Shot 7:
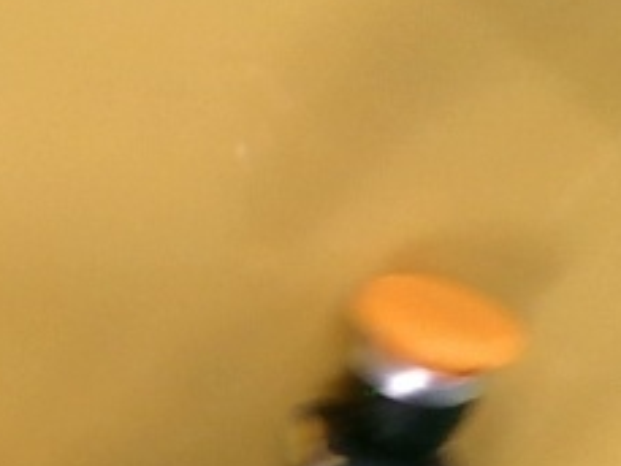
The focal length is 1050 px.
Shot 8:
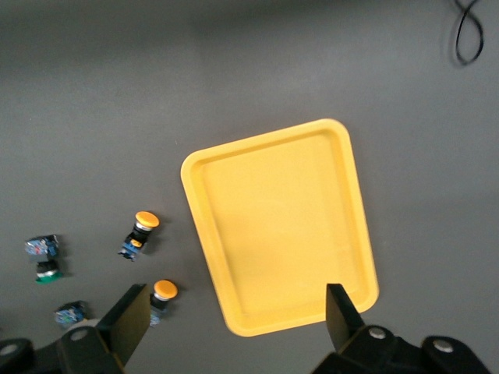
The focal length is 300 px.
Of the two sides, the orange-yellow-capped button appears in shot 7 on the right.
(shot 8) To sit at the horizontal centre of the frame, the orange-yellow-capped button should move right.
